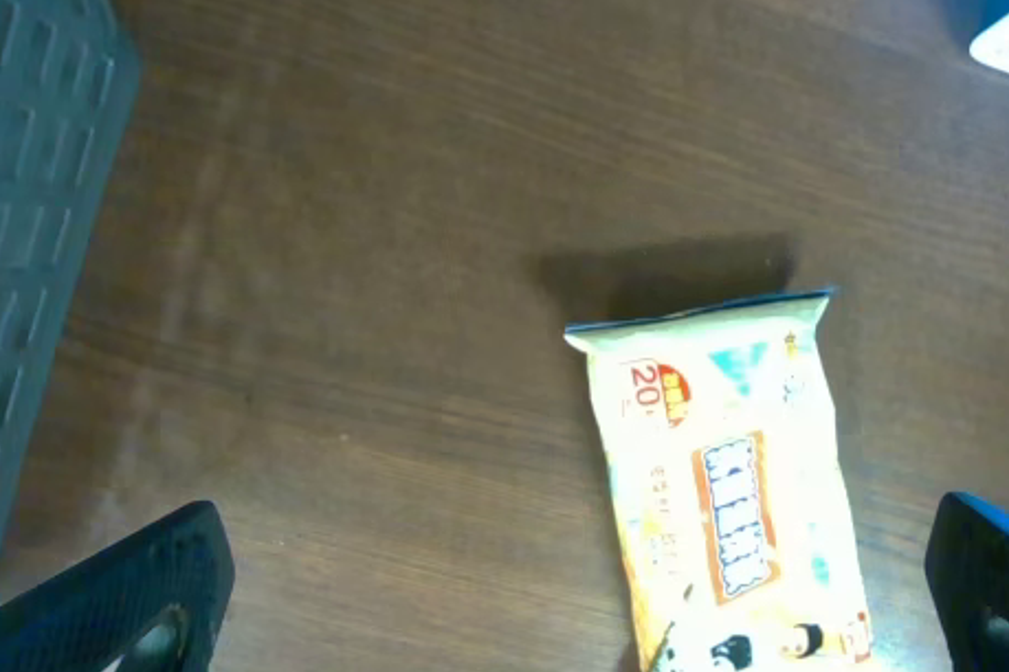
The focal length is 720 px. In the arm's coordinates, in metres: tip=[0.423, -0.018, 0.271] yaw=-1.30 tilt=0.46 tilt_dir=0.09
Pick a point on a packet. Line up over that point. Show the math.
Packet: pixel (706, 383)
Where the gripper would land: (534, 346)
Offset right in the picture ≈ 0.082 m
Offset up in the picture ≈ -0.014 m
Picture right, in the arm's axes = (cos(yaw), sin(yaw)) = (cos(-1.30), sin(-1.30)) = (0.267, -0.964)
Picture up, in the arm's axes = (-sin(yaw), cos(yaw)) = (0.964, 0.267)
Move = offset right · picture right + offset up · picture up = 0.082 · (0.267, -0.964) + (-0.014) · (0.964, 0.267) = (0.008, -0.083) m
Goal = tip + move = (0.423, -0.018) + (0.008, -0.083) = (0.431, -0.101) m
Distance to move = √(0.008² + (-0.083)²) = 0.083 m
Already lined up (within 0.02 m)? 0.083 ≥ 0.02, so no
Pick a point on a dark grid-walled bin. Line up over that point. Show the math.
Dark grid-walled bin: pixel (7, 62)
Where the gripper would land: (534, 346)
Offset right in the picture ≈ -0.183 m
Offset up in the picture ≈ 0.108 m
Picture right, in the arm's axes = (cos(yaw), sin(yaw)) = (cos(-1.30), sin(-1.30)) = (0.267, -0.964)
Picture up, in the arm's axes = (-sin(yaw), cos(yaw)) = (0.964, 0.267)
Move = offset right · picture right + offset up · picture up = -0.183 · (0.267, -0.964) + 0.108 · (0.964, 0.267) = (0.055, 0.205) m
Goal = tip + move = (0.423, -0.018) + (0.055, 0.205) = (0.478, 0.187) m
Distance to move = √(0.055² + 0.205²) = 0.212 m
Already lined up (within 0.02 m)? 0.212 ≥ 0.02, so no
